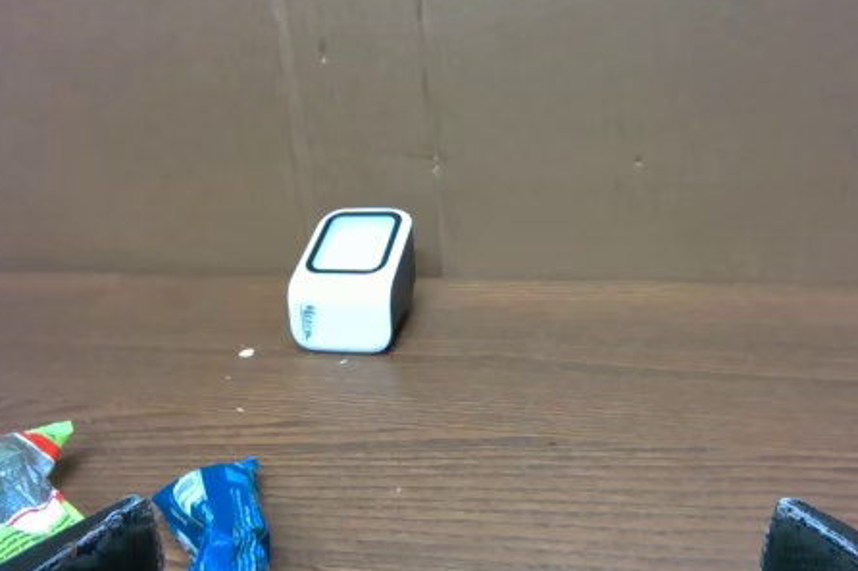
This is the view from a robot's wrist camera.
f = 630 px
If the aim is to nudge the blue foil packet near column 208, row 500 so it ends up nearer the white rounded-square plastic scanner, should the gripper contact the blue foil packet near column 208, row 500 on its left or right side from the camera's perspective?
=> left
Switching sharp focus from the blue foil packet near column 208, row 500 to the white rounded-square plastic scanner, should the focus distance move nearer or farther?
=> farther
Which way could the blue foil packet near column 208, row 500 slide in the image and risk hitting the white rounded-square plastic scanner, left or right?
=> right
Moving the blue foil packet near column 208, row 500 and the white rounded-square plastic scanner only sideways so that one eclipses the other as seen from the camera, which does the eclipsing, the blue foil packet near column 208, row 500 or the white rounded-square plastic scanner?
=> the blue foil packet
